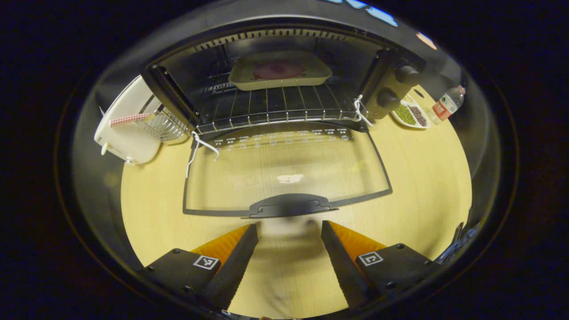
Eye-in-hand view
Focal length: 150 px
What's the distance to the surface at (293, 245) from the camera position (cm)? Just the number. 15.5
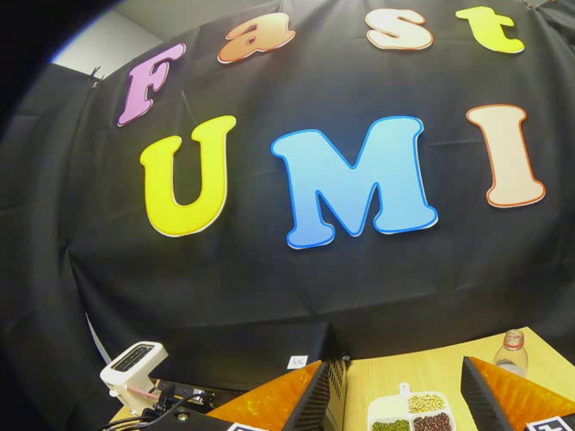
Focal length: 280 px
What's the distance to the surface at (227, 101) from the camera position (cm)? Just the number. 68.3
